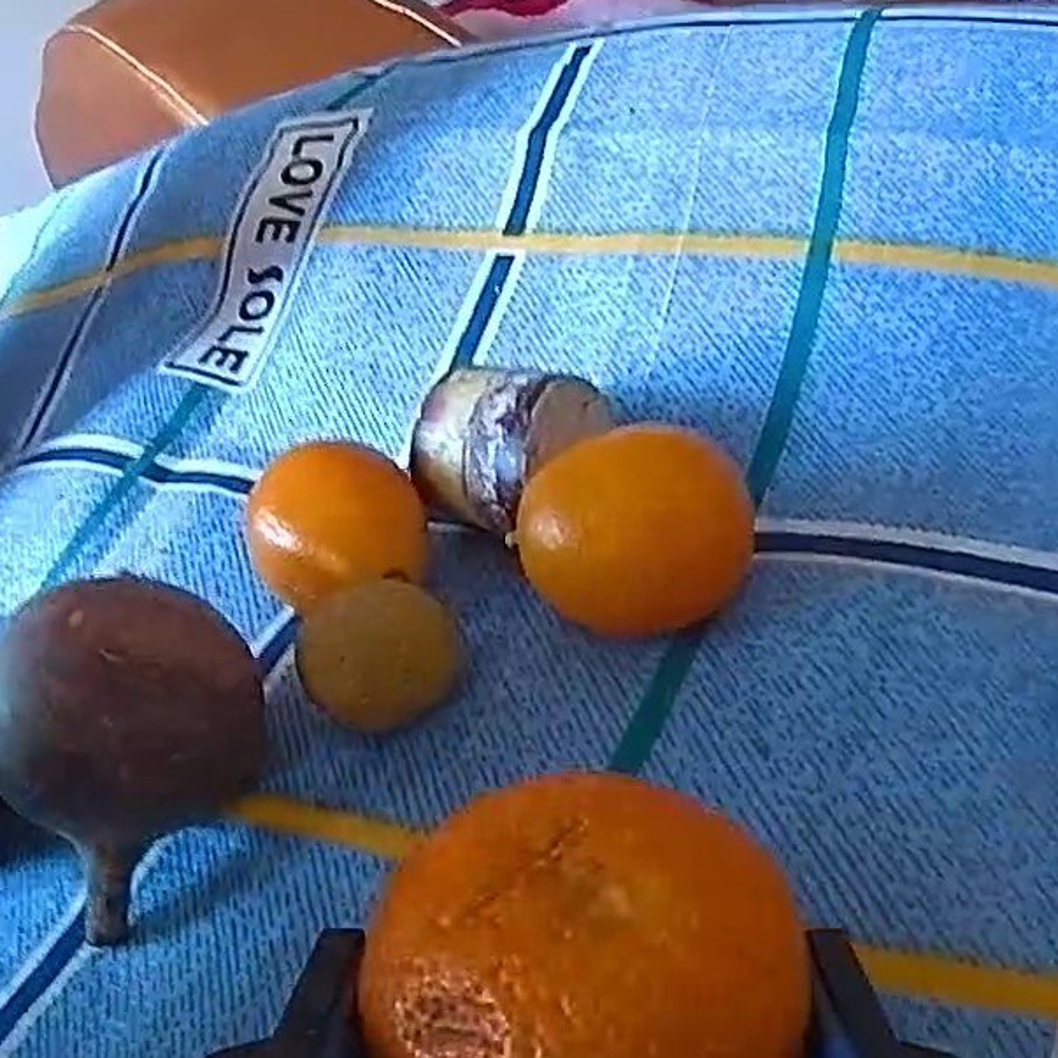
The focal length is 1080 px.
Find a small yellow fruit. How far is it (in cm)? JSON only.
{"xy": [381, 651], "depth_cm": 17.8}
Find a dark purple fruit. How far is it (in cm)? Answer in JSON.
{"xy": [118, 714], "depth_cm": 14.5}
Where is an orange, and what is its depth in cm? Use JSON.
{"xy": [585, 1000], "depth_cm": 9.3}
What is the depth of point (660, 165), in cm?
24.7
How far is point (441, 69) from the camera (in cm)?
28.8
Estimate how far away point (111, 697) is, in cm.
14.5
